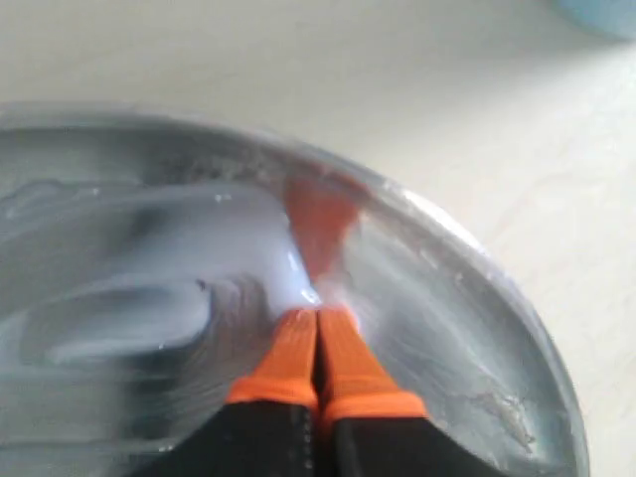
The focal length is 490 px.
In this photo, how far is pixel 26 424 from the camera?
113mm

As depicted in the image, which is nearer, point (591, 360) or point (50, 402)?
point (50, 402)

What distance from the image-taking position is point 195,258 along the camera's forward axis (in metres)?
0.114

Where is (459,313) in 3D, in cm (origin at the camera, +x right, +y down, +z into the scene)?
(3.8, 2.5, 12.8)

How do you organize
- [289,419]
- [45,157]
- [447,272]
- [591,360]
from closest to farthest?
[289,419] → [45,157] → [447,272] → [591,360]

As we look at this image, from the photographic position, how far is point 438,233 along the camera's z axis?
0.126m

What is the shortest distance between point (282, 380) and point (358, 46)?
0.077 m

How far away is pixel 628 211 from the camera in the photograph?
147mm

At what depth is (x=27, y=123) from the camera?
0.329ft

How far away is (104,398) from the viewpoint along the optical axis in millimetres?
116

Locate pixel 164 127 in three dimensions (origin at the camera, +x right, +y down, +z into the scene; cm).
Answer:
(-3.3, -1.9, 10.7)

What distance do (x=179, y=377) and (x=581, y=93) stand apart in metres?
0.128

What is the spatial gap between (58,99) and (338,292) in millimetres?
75

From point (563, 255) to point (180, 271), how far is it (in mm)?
109

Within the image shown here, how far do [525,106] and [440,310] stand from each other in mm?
58

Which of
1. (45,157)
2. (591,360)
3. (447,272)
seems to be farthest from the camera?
(591,360)

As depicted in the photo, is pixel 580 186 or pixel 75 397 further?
pixel 580 186

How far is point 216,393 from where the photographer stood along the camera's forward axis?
0.394 ft

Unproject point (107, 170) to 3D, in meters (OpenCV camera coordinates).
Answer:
(-0.045, -0.010, 0.107)

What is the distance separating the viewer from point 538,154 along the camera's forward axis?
13.5 centimetres

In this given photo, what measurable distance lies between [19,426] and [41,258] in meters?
0.040

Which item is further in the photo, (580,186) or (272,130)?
(580,186)

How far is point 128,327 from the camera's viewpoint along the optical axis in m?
0.114
